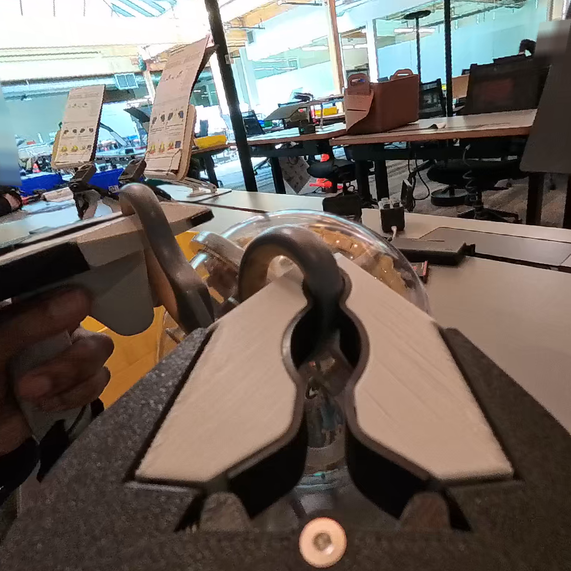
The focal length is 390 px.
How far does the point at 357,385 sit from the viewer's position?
0.079 metres

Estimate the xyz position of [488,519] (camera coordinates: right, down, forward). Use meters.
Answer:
(0.030, 0.035, 0.054)

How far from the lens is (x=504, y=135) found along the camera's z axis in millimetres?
1588

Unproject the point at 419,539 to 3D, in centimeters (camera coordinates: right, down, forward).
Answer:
(1.8, 3.4, 5.0)

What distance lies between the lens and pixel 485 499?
5.7 centimetres

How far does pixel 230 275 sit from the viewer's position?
8.40 inches

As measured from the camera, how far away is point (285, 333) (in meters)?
0.095

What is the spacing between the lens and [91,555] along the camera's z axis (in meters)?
0.058

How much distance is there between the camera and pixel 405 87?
7.566ft

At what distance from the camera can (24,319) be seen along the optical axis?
0.202 meters

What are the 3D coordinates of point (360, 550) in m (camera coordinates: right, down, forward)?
(0.010, 0.035, 0.050)

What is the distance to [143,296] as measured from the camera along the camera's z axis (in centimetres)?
22.1
